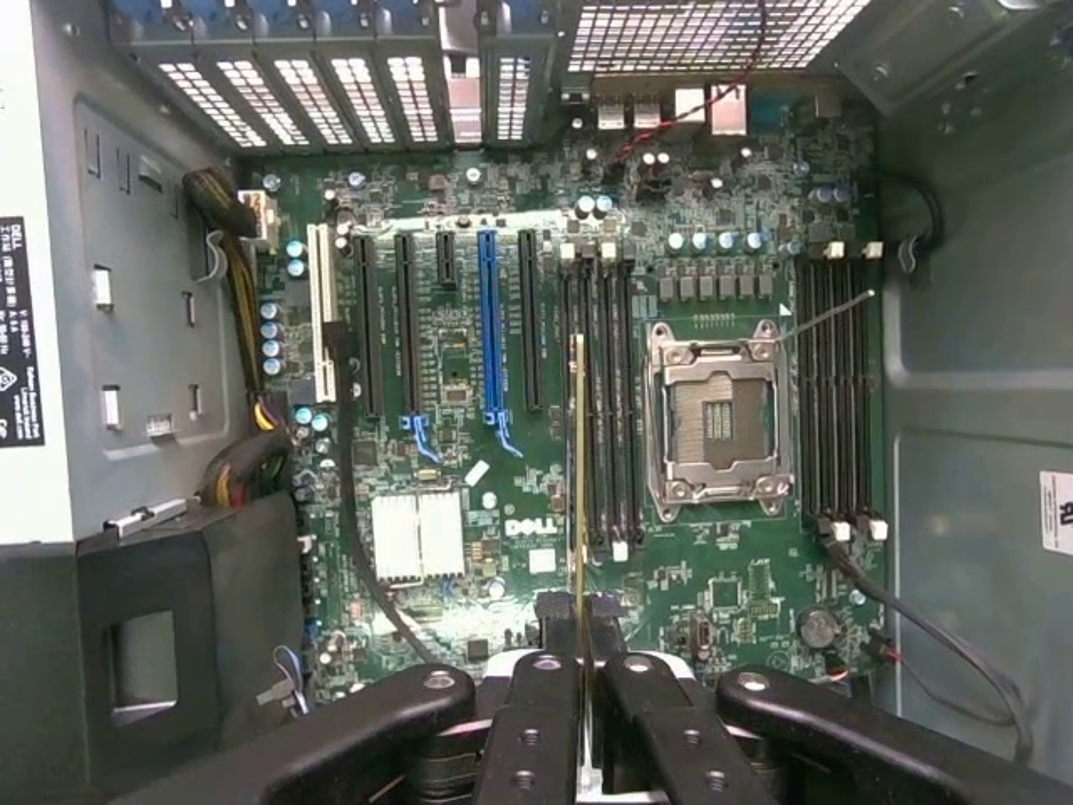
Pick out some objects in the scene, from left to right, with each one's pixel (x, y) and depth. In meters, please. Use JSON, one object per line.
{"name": "white expansion slot", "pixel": [324, 306], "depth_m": 0.317}
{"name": "black RAM slot", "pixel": [364, 252], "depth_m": 0.323}
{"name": "black RAM slot", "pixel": [408, 331], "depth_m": 0.330}
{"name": "black RAM slot", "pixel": [445, 242], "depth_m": 0.327}
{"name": "green motherboard", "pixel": [485, 332], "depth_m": 0.331}
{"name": "blue expansion slot", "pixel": [495, 415], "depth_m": 0.330}
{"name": "black RAM slot", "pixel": [527, 242], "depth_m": 0.332}
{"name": "black RAM slot", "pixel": [567, 296], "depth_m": 0.335}
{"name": "black RAM slot", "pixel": [587, 259], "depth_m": 0.320}
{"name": "black RAM slot", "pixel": [609, 440], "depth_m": 0.339}
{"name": "black RAM slot", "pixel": [626, 413], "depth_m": 0.339}
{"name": "metal CPU socket", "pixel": [718, 421], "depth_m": 0.342}
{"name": "black RAM slot", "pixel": [830, 453], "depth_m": 0.347}
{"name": "black RAM slot", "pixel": [844, 376], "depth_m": 0.345}
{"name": "black RAM slot", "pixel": [860, 398], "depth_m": 0.345}
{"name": "black cable", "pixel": [936, 233], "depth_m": 0.305}
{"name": "black cable", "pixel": [995, 720], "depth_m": 0.282}
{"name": "black cable", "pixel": [1003, 685], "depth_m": 0.263}

